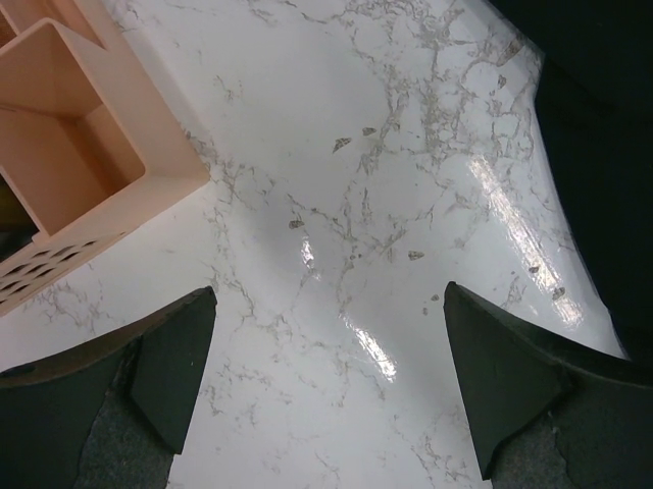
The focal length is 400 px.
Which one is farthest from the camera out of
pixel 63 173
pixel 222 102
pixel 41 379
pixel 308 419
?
pixel 308 419

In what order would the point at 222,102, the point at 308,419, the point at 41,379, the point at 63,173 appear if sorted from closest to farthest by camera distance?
the point at 41,379
the point at 63,173
the point at 222,102
the point at 308,419

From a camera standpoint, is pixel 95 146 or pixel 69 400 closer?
pixel 69 400

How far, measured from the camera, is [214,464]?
306 mm

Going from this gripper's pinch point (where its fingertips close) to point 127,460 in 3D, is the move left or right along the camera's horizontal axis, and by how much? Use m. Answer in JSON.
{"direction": "left", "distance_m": 0.043}

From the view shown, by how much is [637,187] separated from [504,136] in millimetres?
88

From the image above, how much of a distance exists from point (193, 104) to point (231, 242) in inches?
3.83

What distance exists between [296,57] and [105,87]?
0.122 meters

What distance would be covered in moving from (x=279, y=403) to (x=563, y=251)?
231 millimetres

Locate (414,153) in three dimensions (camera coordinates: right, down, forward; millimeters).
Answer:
(55, -62, 268)

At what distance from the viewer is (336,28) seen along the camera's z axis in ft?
0.850

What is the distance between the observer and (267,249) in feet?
0.921

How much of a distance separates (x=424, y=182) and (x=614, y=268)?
135mm

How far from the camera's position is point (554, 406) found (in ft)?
0.248

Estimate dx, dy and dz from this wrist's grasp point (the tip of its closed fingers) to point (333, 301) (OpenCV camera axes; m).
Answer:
(0.002, 0.021, 0.135)

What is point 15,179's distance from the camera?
7.51 inches

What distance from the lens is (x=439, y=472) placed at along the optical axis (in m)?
0.300

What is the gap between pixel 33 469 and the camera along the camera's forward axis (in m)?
0.063

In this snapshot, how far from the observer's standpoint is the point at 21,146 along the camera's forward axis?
8.18 inches

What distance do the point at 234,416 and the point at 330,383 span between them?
0.077 meters

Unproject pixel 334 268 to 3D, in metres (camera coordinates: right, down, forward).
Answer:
(0.001, 0.016, 0.281)

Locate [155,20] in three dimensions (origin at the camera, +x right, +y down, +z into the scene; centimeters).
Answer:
(-11.7, -14.9, 26.2)

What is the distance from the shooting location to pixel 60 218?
206 mm

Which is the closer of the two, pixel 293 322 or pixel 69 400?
pixel 69 400

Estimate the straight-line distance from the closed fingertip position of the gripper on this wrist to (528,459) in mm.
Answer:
82

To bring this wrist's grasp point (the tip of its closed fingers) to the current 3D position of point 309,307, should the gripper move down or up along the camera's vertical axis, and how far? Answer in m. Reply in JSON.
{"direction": "down", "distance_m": 0.025}
